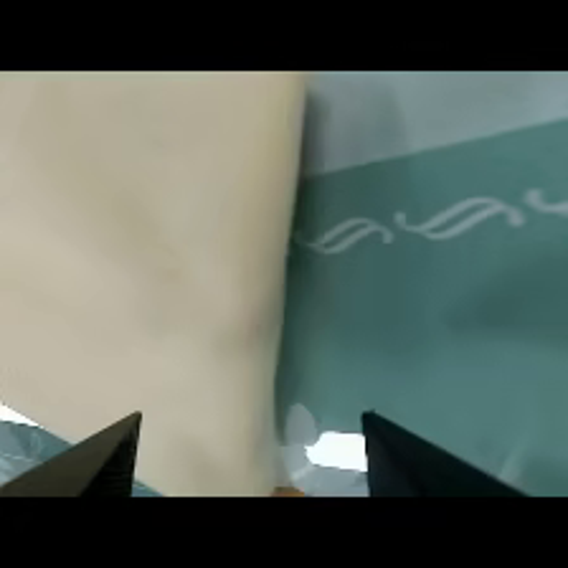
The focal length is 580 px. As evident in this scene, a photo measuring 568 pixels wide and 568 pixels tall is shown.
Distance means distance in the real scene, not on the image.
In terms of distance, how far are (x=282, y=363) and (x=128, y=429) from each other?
65mm

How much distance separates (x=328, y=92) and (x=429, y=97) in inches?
1.17

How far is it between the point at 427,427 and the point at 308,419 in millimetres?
47

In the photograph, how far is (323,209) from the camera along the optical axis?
0.181m

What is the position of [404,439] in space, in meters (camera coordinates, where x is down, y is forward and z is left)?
(0.036, 0.168, -0.046)

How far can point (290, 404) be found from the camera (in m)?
0.222

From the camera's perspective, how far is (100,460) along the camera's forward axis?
0.507 feet

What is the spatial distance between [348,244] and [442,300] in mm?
33

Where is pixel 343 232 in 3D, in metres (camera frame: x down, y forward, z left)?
(-0.026, 0.179, -0.030)

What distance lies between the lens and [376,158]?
0.163 metres

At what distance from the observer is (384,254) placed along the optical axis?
174 millimetres

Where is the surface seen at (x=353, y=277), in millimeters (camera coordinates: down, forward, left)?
(-12, 183, -34)

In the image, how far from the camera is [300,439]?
0.741ft

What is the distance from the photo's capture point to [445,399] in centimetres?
18.0

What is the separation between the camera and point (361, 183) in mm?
170

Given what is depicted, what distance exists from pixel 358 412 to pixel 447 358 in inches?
1.62

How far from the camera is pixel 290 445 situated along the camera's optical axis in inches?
9.09

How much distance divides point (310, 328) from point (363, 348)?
0.068ft
